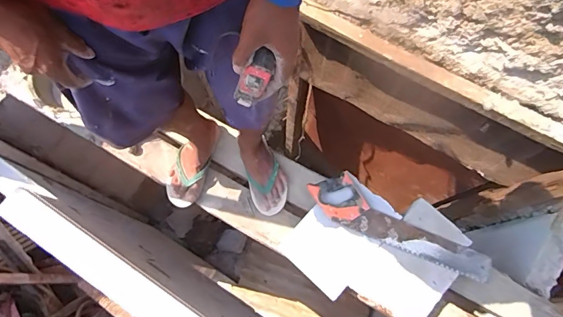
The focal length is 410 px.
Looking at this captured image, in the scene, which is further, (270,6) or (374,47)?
(374,47)

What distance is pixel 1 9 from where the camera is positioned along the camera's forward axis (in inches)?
17.77

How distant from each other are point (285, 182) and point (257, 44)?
760 millimetres

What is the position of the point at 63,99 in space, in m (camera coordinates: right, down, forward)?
(-0.623, -0.168, 1.162)

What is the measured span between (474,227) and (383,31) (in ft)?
3.636

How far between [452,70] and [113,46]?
2.647 ft

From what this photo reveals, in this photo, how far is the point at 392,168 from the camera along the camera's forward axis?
2208mm

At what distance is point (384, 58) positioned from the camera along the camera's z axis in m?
1.060

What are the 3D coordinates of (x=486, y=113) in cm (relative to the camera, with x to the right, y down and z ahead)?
(50.4, -11.2, 102.1)

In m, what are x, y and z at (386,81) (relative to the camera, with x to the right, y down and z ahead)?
(0.301, -0.223, 1.184)

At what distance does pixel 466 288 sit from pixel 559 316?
9.66 inches

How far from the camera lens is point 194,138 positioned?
3.832 ft

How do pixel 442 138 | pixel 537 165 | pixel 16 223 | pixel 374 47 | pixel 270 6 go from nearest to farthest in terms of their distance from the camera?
pixel 270 6
pixel 374 47
pixel 537 165
pixel 442 138
pixel 16 223

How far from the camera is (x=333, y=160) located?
2.468 metres

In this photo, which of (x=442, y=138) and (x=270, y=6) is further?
(x=442, y=138)

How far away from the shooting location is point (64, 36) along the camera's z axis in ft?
1.722

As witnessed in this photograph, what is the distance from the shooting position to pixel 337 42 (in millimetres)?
1147

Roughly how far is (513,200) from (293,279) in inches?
66.08

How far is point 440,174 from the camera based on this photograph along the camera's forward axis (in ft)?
6.547

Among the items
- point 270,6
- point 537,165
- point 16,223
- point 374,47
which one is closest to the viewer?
point 270,6

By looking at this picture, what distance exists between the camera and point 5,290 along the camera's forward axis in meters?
2.413

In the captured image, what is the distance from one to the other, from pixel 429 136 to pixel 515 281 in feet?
1.586

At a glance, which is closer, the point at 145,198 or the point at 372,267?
the point at 372,267
